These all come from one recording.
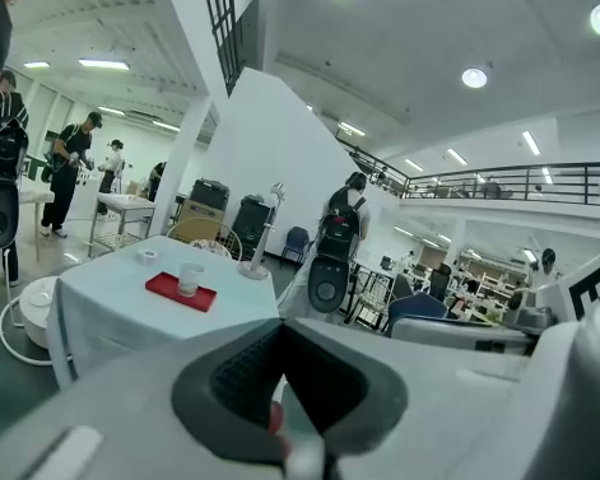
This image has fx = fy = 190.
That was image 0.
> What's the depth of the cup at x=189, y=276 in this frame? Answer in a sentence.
The distance between the lens and the cup at x=189, y=276 is 1.6 feet.
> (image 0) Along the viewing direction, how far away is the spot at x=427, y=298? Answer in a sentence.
The z-distance from the camera to the spot at x=427, y=298 is 3.7 feet.
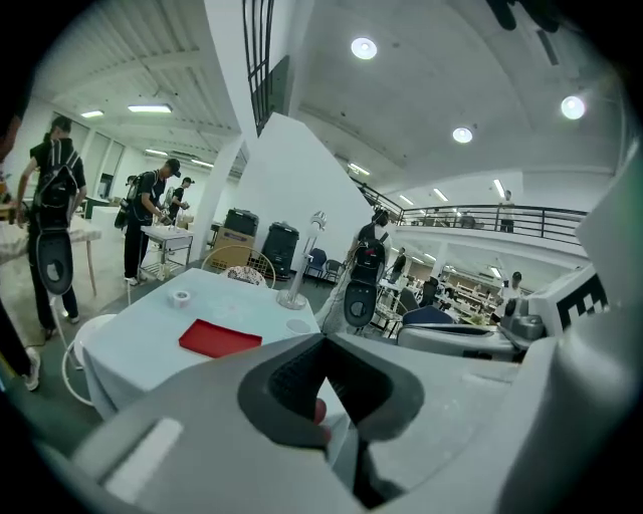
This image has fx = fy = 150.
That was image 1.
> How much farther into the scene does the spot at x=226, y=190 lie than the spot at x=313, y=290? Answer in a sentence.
The difference in camera distance, the spot at x=226, y=190 minus the spot at x=313, y=290, is 2.5 feet.
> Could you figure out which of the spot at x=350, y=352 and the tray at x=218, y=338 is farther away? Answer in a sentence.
Checking the spot at x=350, y=352 against the tray at x=218, y=338, the farther from the camera turns out to be the tray at x=218, y=338.
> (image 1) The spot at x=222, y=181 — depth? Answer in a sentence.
The distance from the camera to the spot at x=222, y=181 is 6.8 feet.
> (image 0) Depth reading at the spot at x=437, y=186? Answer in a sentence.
The depth of the spot at x=437, y=186 is 15.2 feet.
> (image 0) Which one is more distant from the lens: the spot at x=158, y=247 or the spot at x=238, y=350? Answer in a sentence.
Depth comparison of the spot at x=158, y=247 and the spot at x=238, y=350: the farther is the spot at x=158, y=247.
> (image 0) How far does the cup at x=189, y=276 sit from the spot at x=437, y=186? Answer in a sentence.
The cup at x=189, y=276 lies at a distance from the spot at x=437, y=186 of about 19.8 feet.
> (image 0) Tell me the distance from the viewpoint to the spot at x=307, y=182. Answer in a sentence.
Relative to the camera, the spot at x=307, y=182 sits at a depth of 11.7 feet.
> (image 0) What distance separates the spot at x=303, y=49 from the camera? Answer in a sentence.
The depth at the spot at x=303, y=49 is 11.9 feet.
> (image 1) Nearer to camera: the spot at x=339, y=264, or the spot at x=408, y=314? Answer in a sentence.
Of the spot at x=339, y=264 and the spot at x=408, y=314, the lower depth value goes to the spot at x=408, y=314.
